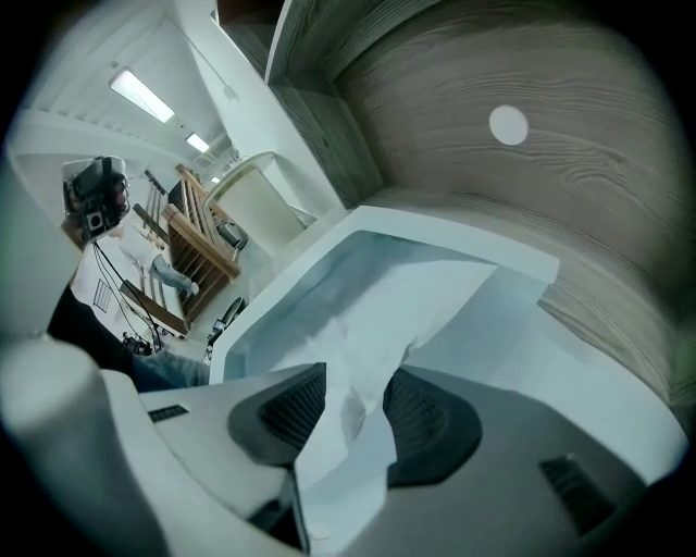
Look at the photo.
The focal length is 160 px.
Given the surface at 278,162 and the surface at 339,147, the farther one from the lens is the surface at 278,162.
In this image, the depth of the surface at 287,188 is roughly 152.1 centimetres.
Looking through the camera, the surface at 285,169 is about 107.9 centimetres away.
From where the picture was taken, the surface at 377,210 is about 20.4 centimetres away.
Along the optical axis, the surface at 266,273 is offset behind the surface at 459,144 by 21.8 centimetres.
Between the surface at 266,273 and the surface at 285,169, the distance is 112.6 centimetres.
